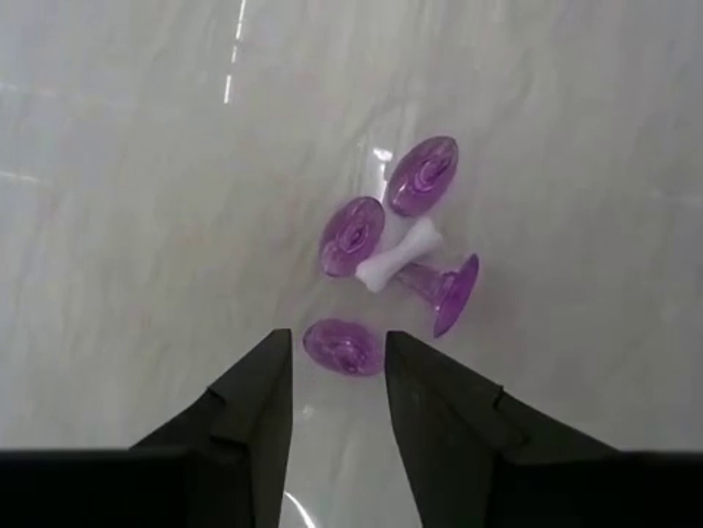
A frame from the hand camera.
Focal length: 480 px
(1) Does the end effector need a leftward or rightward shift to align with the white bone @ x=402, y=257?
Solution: right
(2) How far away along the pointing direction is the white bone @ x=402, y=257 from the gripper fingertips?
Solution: about 1.0in
